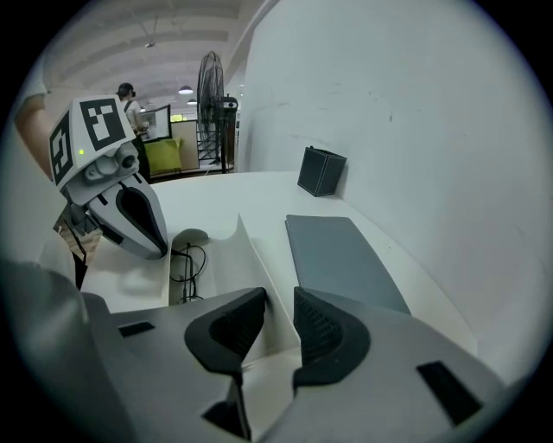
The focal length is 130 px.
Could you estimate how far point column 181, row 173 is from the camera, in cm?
roughly 203 cm
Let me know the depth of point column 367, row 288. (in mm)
roughly 140 mm
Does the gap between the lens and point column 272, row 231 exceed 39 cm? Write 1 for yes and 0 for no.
0
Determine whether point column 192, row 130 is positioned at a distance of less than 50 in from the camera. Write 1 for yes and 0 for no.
0
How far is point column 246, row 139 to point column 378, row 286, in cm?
roughly 141 cm
